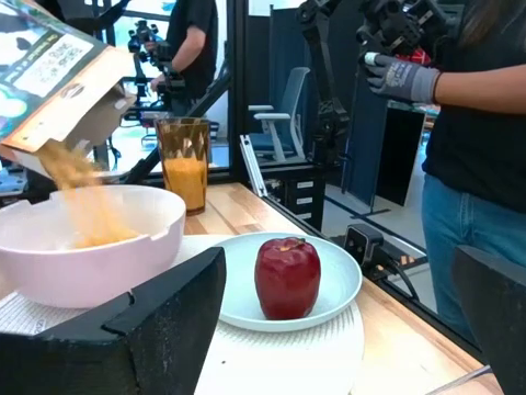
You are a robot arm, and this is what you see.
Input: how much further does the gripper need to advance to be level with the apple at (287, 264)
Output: Something like 19.0 cm.
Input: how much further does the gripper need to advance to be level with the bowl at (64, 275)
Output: Something like 16.9 cm.
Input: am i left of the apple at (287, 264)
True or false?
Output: False
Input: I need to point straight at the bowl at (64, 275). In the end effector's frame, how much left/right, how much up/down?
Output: To center the bowl at (64, 275) on the tool axis, the gripper moves 22.3 cm left and 11.0 cm down.
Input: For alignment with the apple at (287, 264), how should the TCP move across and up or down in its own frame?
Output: The gripper should go 2.8 cm left and 11.0 cm down.
